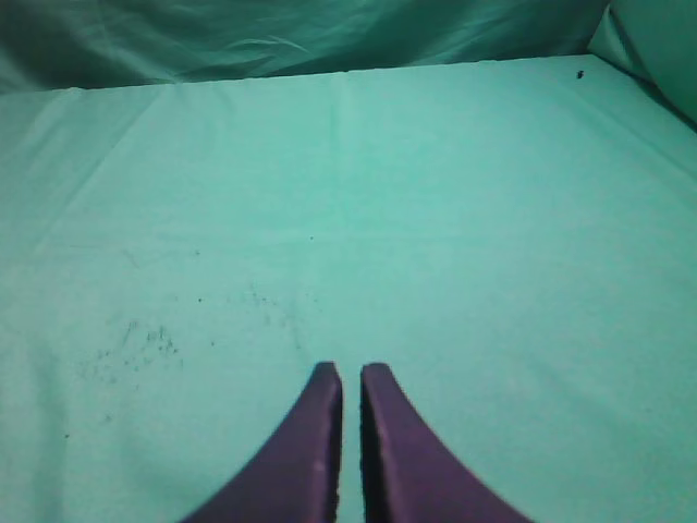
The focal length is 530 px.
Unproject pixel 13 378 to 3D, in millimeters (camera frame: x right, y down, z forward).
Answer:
(-199, 81, 318)

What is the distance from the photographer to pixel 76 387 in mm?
309

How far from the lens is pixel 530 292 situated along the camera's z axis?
0.343m

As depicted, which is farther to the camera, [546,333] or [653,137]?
[653,137]

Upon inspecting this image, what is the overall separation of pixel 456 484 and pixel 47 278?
15.68 inches

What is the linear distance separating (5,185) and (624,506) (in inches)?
21.71

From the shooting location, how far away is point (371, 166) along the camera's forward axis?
49.1cm

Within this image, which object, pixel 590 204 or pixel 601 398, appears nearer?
pixel 601 398

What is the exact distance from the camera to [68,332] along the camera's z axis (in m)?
0.346

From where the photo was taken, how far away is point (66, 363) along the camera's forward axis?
1.067ft

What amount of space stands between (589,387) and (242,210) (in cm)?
29.0

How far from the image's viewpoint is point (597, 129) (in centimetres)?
52.1

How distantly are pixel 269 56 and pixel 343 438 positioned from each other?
1.935 ft

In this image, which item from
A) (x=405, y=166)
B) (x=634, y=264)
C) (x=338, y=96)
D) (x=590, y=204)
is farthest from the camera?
(x=338, y=96)

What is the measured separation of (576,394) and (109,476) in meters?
0.238

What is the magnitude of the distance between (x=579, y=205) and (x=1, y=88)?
0.737m

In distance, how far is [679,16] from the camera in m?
0.524

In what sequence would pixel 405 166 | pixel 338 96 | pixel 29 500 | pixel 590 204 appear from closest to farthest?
pixel 29 500 → pixel 590 204 → pixel 405 166 → pixel 338 96

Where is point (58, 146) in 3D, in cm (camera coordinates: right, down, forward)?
(-31.1, -10.1, 57.2)

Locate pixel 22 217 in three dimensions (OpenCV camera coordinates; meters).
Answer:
(-0.283, -0.021, 0.464)

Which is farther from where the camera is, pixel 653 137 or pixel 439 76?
pixel 439 76

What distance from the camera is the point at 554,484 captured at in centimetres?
24.3

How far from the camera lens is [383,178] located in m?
0.472
